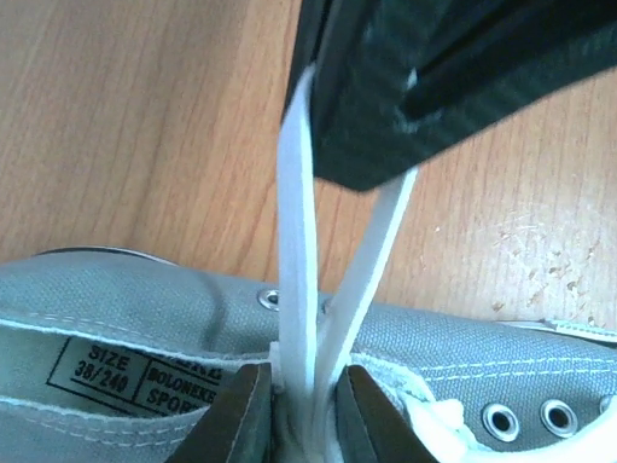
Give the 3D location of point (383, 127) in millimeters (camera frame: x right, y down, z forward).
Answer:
(11, -15, 67)

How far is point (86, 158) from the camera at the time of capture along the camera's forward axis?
0.548ft

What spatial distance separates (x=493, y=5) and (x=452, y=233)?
0.376 ft

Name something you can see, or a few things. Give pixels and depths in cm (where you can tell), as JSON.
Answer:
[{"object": "shoes", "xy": [100, 318], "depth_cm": 10.1}, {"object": "white lace", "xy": [300, 247]}]

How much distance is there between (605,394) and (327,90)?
0.116m

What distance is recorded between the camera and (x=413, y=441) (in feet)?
0.207

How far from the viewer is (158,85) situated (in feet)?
0.578

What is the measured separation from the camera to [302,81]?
6.9cm

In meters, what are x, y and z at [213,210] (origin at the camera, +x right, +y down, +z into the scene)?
(-0.034, -0.007, 0.168)

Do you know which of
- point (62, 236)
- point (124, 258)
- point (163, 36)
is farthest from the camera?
point (163, 36)

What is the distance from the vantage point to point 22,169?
0.536ft

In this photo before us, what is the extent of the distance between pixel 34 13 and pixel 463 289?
0.631 feet

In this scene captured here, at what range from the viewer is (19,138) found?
16.6 centimetres

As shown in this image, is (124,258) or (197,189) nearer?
(124,258)

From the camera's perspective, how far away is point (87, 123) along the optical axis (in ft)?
0.557

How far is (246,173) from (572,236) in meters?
0.127

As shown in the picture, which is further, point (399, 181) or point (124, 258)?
point (124, 258)

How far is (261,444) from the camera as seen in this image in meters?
0.079
